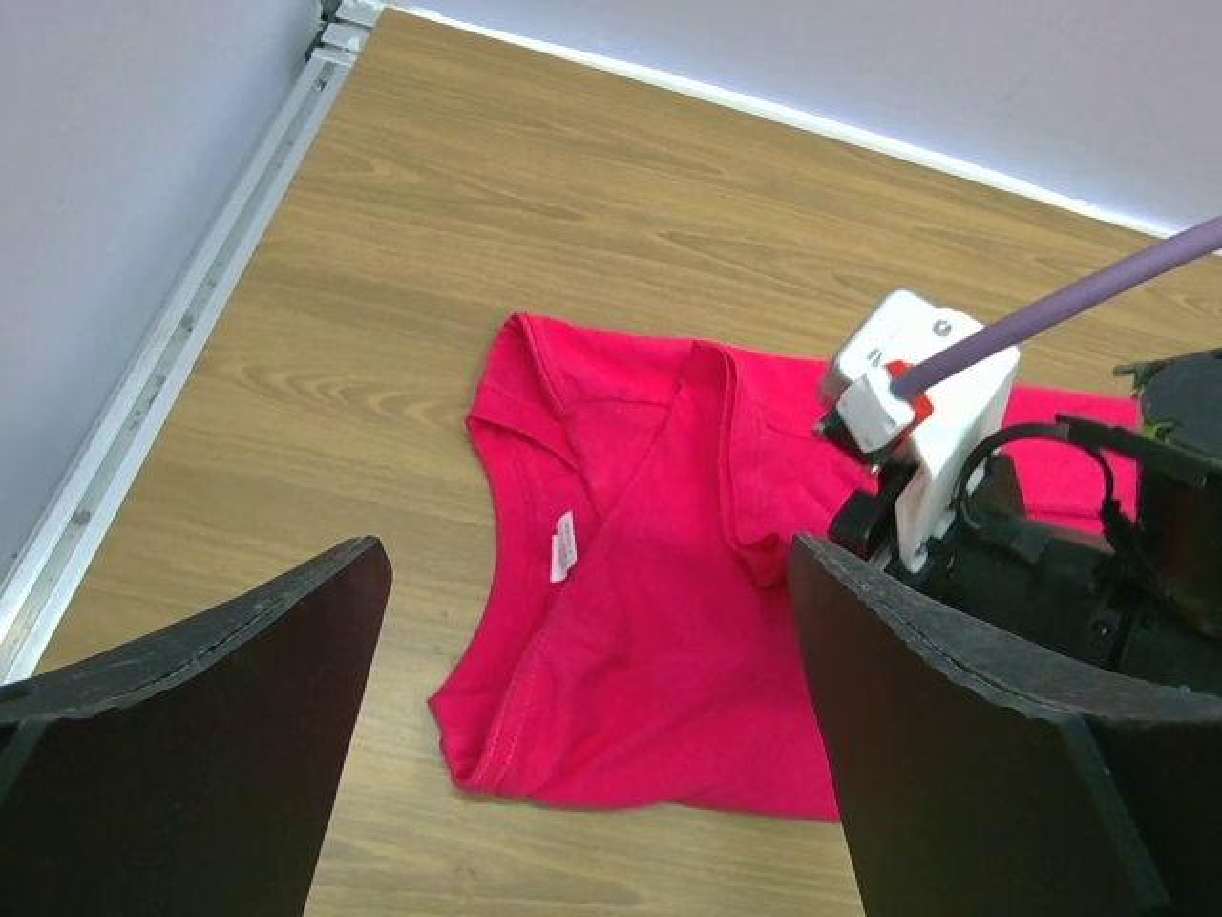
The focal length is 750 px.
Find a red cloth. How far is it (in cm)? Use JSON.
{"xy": [634, 682], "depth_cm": 34.6}
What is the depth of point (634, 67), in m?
0.56
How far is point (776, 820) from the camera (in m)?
0.34
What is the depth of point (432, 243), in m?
0.45
